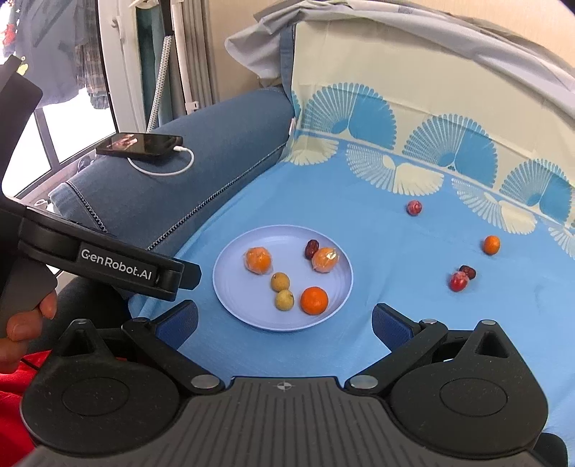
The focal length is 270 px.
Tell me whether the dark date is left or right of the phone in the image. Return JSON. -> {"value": "right"}
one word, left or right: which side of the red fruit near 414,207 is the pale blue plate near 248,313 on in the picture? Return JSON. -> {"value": "left"}
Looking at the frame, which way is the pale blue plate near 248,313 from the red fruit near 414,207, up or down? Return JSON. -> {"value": "down"}
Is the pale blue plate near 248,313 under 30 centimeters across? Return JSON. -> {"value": true}
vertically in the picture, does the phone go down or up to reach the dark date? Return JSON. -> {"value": "down"}
